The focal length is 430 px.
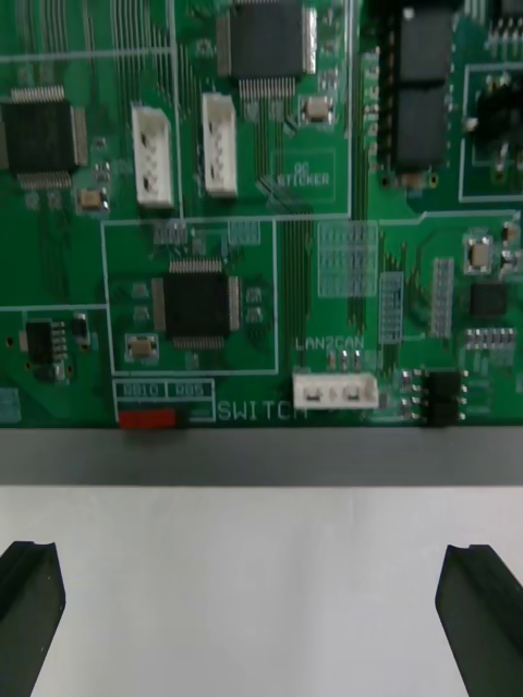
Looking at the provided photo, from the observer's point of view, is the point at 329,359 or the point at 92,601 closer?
the point at 329,359

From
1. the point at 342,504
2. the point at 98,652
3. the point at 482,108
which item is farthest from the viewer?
the point at 98,652

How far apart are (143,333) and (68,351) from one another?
0.013 metres

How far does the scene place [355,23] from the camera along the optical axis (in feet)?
0.186

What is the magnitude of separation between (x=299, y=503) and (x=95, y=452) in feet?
0.579

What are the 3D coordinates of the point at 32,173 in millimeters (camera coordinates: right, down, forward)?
(-33, -26, 63)

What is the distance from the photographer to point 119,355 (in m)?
0.067

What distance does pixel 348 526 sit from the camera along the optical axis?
228 mm

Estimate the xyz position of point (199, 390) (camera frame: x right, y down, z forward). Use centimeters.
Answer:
(-0.9, 0.6, 6.8)

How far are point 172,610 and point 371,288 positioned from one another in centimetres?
24.6

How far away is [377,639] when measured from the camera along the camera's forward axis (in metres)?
0.236

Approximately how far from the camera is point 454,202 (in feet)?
0.198

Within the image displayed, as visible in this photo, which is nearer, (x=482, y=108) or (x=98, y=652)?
(x=482, y=108)

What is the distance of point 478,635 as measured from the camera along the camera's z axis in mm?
81

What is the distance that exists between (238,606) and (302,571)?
0.042 m

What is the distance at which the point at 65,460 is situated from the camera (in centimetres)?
7.1

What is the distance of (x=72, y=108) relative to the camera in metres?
0.061

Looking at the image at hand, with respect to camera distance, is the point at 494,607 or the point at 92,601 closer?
the point at 494,607

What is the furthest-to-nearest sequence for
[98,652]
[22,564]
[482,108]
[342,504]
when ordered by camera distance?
[98,652] → [342,504] → [22,564] → [482,108]

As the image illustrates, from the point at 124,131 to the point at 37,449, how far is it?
0.052 meters

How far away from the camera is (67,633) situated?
0.811ft

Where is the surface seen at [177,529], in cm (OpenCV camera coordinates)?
(-4.3, 9.9, 23.3)

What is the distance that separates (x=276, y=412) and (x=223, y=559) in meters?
0.199
